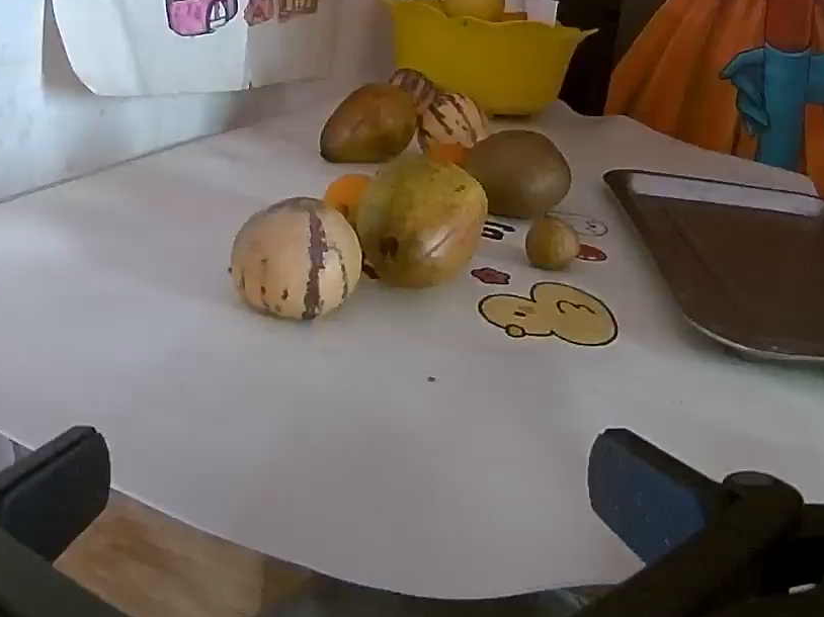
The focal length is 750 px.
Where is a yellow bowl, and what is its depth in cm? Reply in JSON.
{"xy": [502, 64], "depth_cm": 66.9}
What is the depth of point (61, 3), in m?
0.344
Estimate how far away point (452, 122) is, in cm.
50.0
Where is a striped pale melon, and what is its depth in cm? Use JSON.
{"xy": [294, 256], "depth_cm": 26.3}
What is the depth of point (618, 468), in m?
0.120
